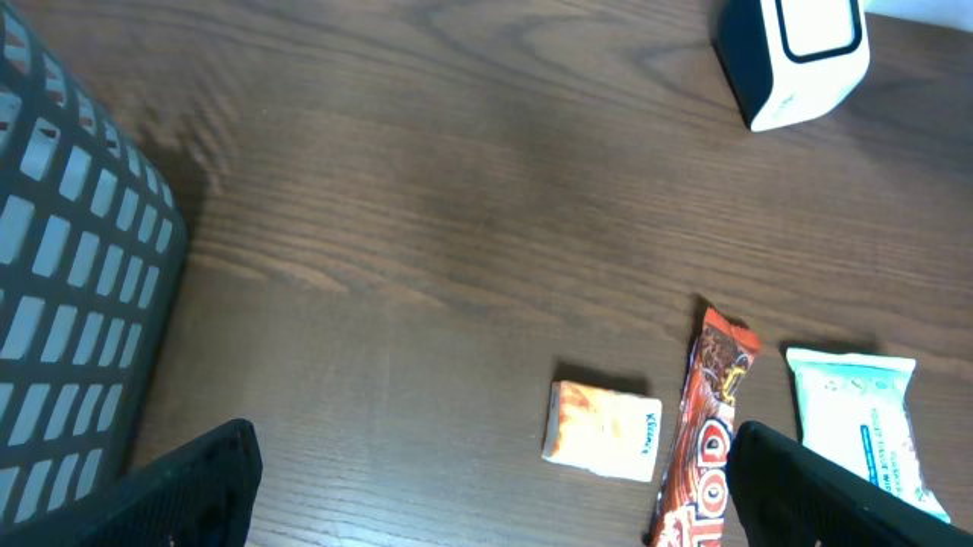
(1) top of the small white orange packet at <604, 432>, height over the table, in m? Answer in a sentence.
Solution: Its top is 0.033 m up.
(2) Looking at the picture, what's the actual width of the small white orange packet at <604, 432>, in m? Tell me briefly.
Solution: 0.073 m, roughly.
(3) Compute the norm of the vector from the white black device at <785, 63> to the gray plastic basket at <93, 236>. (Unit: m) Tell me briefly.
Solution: Around 0.463 m.
